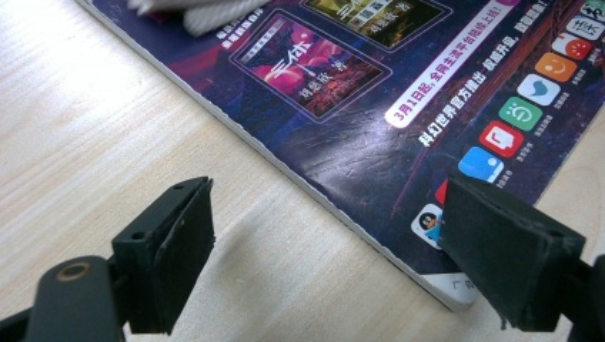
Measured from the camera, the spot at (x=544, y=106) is 0.118 metres away.
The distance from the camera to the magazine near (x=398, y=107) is 0.124 metres.
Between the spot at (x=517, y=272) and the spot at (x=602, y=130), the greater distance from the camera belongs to the spot at (x=602, y=130).
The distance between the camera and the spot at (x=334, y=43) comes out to 0.143 metres.
